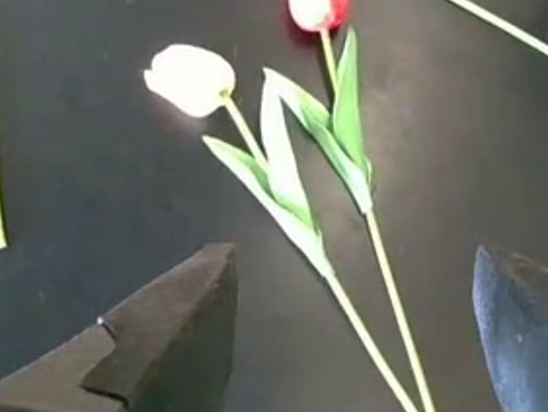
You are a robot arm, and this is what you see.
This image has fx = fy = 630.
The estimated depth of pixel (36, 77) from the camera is 37.2 cm.
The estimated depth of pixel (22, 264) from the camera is 35.2 cm.
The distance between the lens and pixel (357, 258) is 35.6 cm.
